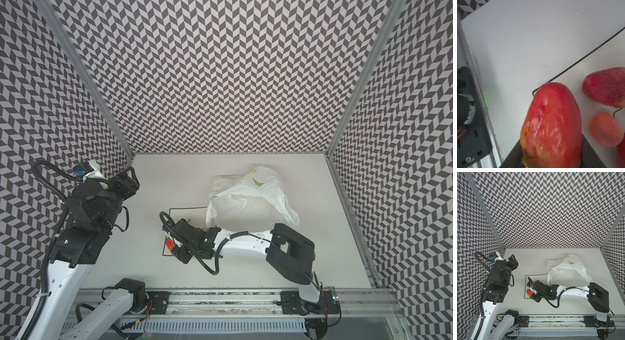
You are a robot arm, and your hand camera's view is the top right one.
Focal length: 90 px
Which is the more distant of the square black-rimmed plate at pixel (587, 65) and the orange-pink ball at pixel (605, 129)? It would be the square black-rimmed plate.
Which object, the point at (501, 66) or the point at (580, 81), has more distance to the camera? The point at (501, 66) is deeper.
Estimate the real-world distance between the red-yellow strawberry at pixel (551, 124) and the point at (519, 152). Close to 31 mm.
